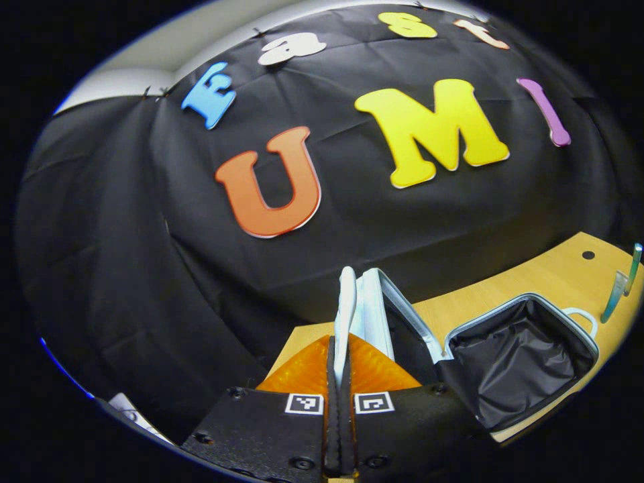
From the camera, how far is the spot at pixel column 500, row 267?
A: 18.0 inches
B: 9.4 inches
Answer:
A
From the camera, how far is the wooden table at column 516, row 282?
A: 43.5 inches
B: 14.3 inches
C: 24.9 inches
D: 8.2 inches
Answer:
B
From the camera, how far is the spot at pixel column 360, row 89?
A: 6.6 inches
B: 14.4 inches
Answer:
B
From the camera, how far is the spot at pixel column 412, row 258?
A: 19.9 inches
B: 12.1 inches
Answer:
A
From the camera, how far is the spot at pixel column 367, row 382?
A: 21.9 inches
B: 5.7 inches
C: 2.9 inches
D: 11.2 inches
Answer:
C
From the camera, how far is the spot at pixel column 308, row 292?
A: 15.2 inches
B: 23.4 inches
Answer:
B
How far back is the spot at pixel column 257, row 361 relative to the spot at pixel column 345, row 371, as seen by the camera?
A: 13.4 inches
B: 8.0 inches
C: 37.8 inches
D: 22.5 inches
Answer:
D
